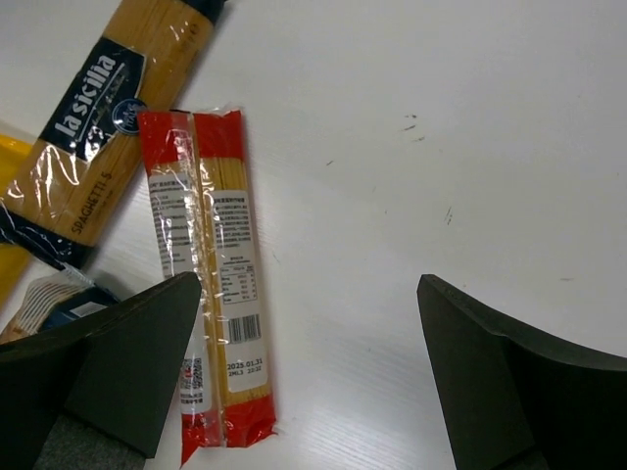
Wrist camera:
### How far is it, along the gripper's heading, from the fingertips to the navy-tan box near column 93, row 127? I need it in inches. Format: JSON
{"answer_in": 7.5}

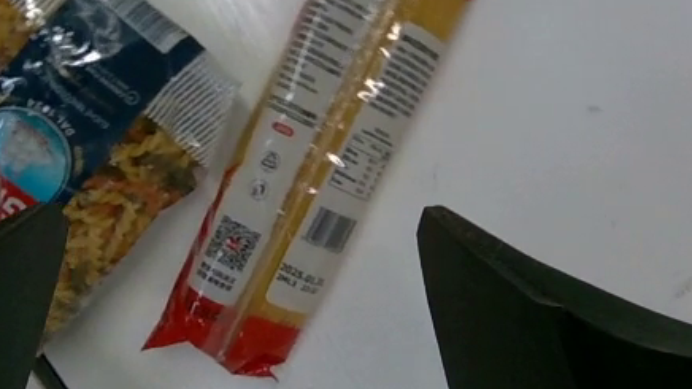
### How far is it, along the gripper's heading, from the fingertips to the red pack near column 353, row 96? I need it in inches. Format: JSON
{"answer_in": 5.4}

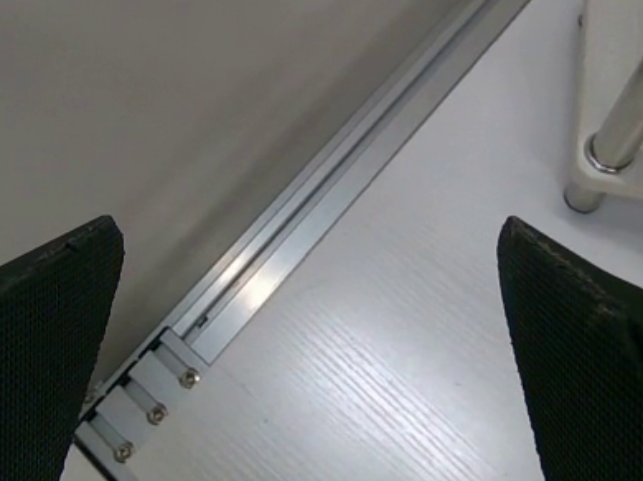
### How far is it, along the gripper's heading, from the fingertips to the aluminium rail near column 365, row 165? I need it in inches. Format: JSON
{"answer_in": 8.6}

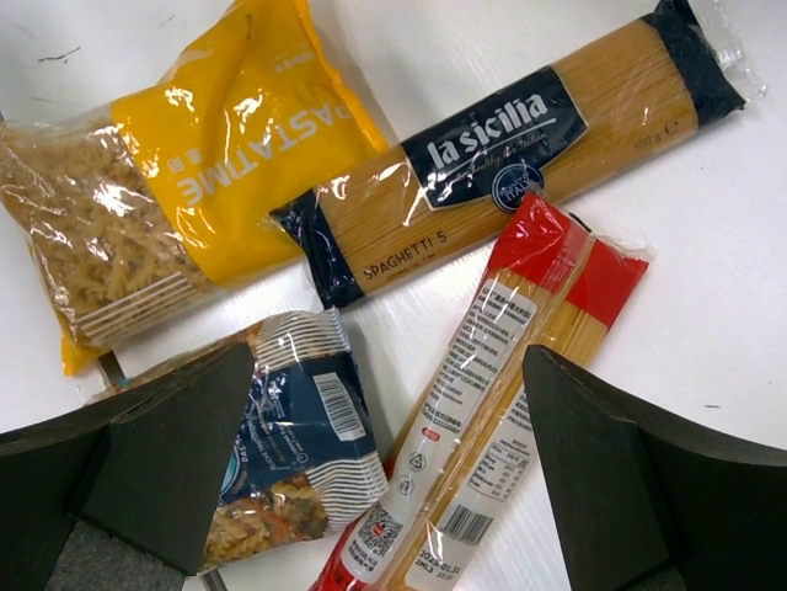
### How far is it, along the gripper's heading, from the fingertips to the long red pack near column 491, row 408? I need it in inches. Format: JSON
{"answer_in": 1.9}

